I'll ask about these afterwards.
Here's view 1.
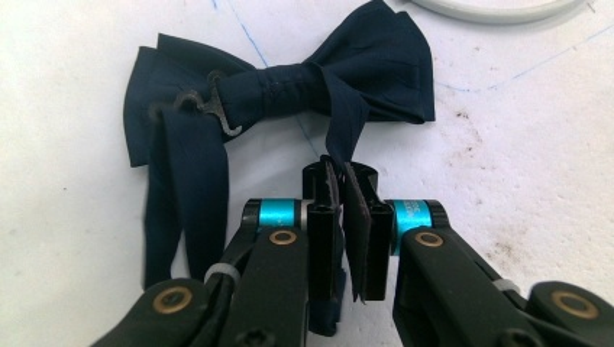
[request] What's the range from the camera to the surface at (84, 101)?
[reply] 5.0 inches
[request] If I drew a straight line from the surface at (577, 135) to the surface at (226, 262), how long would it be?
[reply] 5.8 inches
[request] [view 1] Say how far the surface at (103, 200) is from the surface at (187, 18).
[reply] 3.3 inches
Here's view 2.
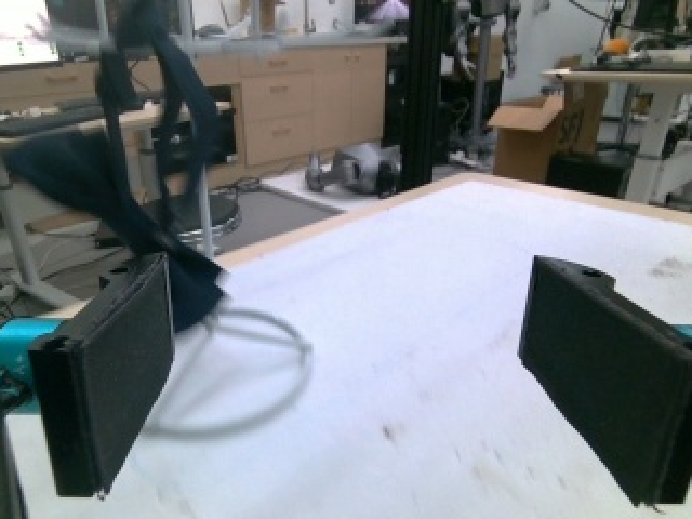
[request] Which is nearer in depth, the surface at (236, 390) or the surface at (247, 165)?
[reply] the surface at (236, 390)
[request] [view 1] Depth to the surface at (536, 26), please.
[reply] 5.6 inches
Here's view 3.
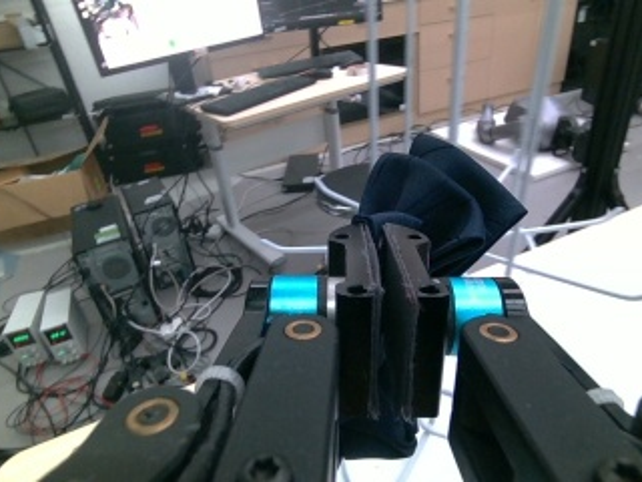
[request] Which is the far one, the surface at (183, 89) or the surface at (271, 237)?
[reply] the surface at (271, 237)
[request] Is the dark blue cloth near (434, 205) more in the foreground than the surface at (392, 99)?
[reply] yes
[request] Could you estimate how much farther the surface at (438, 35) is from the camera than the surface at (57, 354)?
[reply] 52.0 inches
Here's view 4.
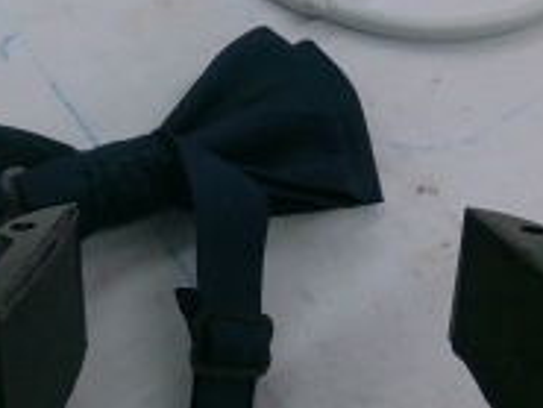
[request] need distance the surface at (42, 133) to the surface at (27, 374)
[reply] 3.9 inches
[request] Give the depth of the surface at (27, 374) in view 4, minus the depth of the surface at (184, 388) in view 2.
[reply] -8.9 inches
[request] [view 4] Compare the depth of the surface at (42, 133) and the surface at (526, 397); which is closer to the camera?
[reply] the surface at (526, 397)
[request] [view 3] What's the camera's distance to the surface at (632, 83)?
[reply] 49.2 inches
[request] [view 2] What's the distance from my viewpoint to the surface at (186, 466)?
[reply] 9.6 inches
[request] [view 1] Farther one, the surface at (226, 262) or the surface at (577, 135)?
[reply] the surface at (577, 135)
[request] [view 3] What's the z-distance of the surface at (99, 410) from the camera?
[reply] 49.5 inches
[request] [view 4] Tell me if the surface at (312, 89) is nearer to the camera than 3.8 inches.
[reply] no
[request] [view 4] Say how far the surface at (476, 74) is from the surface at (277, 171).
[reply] 2.7 inches
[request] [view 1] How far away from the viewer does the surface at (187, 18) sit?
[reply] 5.4 inches
